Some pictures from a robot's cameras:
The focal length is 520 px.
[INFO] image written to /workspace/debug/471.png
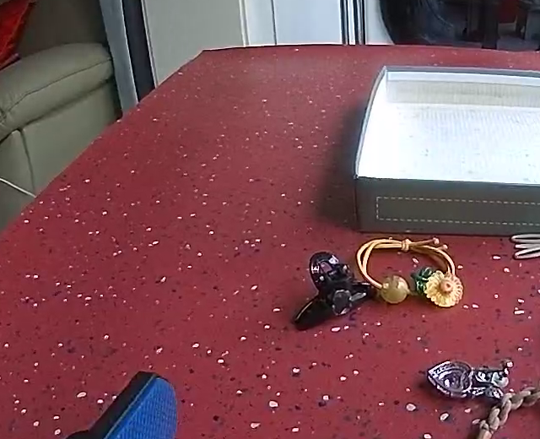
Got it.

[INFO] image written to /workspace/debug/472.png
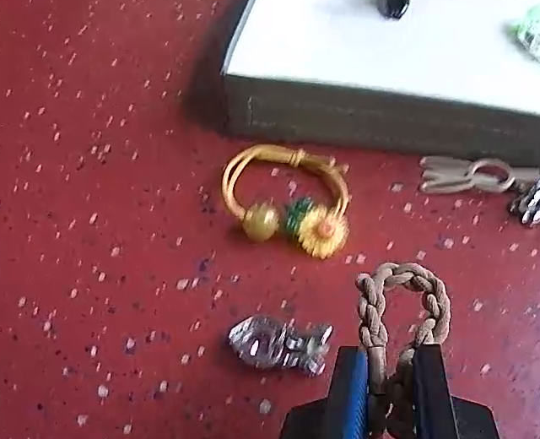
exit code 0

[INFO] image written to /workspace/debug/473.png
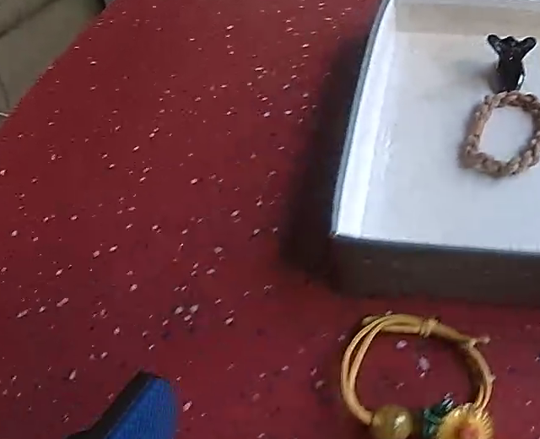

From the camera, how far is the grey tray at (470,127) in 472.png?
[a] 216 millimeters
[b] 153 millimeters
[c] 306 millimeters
[a]
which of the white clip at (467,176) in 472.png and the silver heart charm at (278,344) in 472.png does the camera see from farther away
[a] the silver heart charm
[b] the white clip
[b]
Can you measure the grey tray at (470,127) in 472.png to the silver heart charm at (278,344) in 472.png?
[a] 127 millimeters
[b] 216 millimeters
[a]
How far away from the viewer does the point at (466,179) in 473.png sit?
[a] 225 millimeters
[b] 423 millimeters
[a]
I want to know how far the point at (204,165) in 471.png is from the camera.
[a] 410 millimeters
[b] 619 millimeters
[a]
